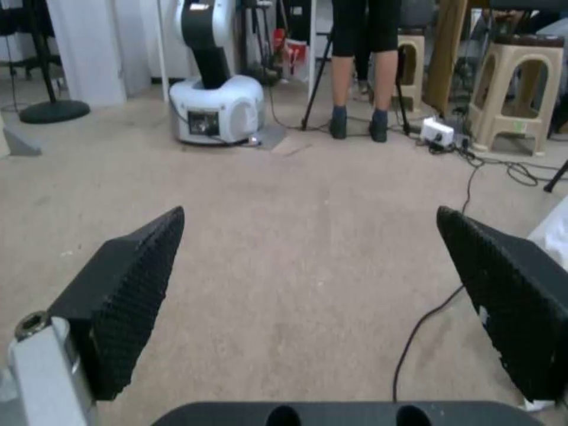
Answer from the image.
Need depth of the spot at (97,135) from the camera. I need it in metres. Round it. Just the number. 1.6
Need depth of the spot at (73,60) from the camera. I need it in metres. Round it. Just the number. 1.9
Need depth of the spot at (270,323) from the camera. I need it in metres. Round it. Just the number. 0.7
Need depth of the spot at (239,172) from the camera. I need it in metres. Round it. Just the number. 1.3
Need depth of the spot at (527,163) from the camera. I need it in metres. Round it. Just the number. 1.5
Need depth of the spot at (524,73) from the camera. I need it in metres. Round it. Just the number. 1.7
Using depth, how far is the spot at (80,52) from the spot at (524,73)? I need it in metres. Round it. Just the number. 2.7
